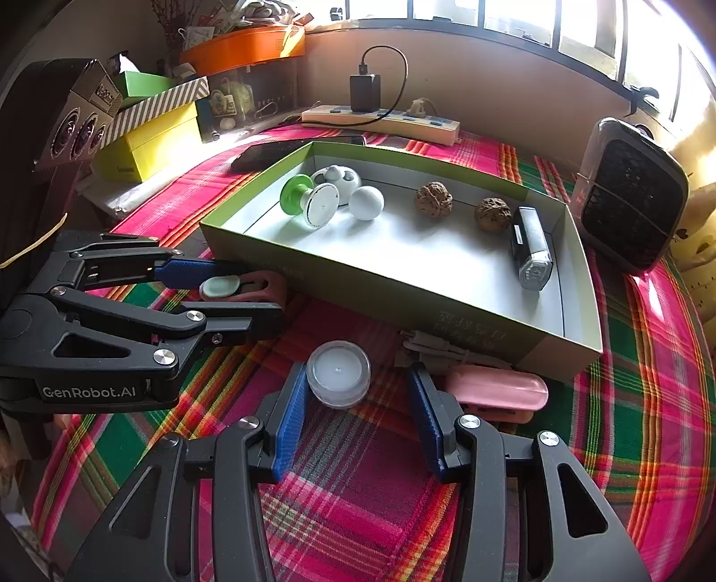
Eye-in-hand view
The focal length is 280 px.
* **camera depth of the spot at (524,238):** 6.2 inches
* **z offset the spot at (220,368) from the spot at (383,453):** 1.0 inches
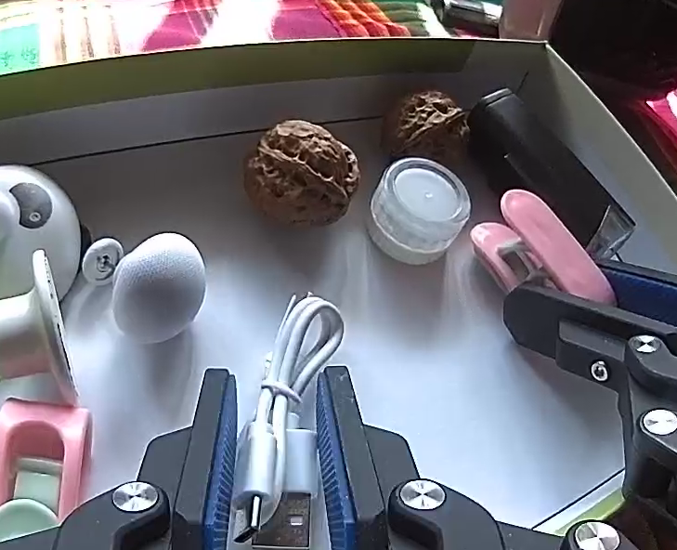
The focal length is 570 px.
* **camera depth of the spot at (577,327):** 5.3 inches
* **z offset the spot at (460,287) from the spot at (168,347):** 1.3 inches
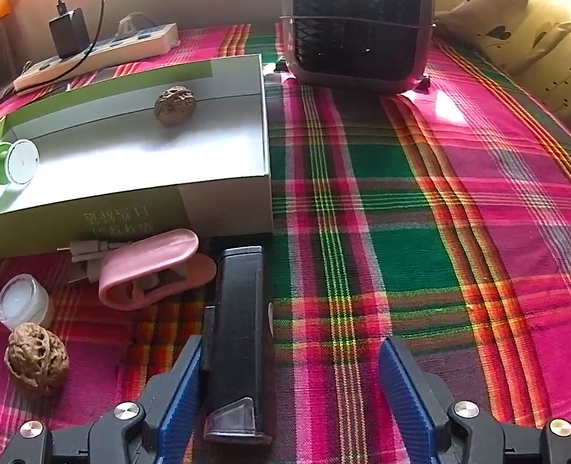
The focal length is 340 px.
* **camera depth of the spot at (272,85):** 10.6 inches
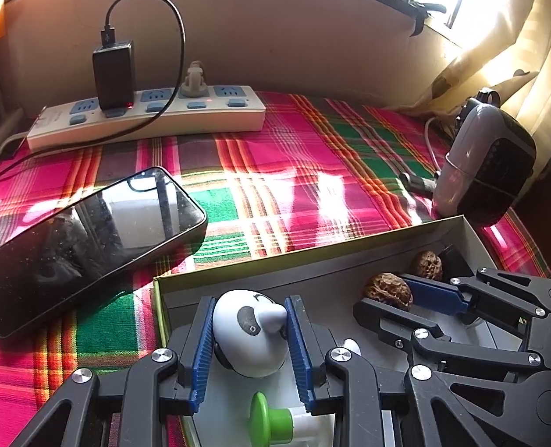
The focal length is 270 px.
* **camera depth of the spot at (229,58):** 13.5 inches
